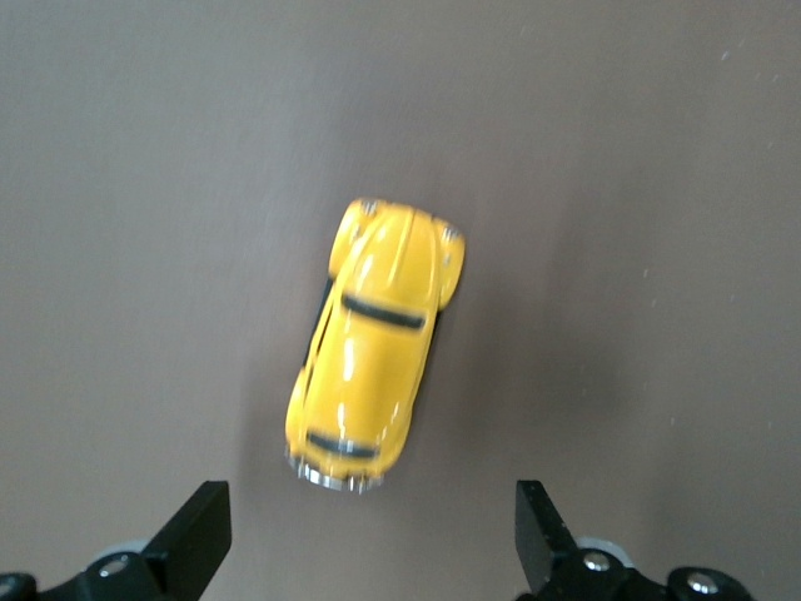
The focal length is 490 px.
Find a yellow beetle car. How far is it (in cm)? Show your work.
Pixel: (396, 262)
Opposite edges: (322, 484), (413, 209)
Size in the image = √((413 - 322)² + (484 - 209)²) = 290 px
Actual size ≈ 11.0 cm
Depth = focal length · actual size / size in the image = 490 · 11.0 / 290 = 18.6 cm
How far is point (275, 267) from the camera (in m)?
0.19
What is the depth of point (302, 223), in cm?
19.0
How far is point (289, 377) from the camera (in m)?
0.20
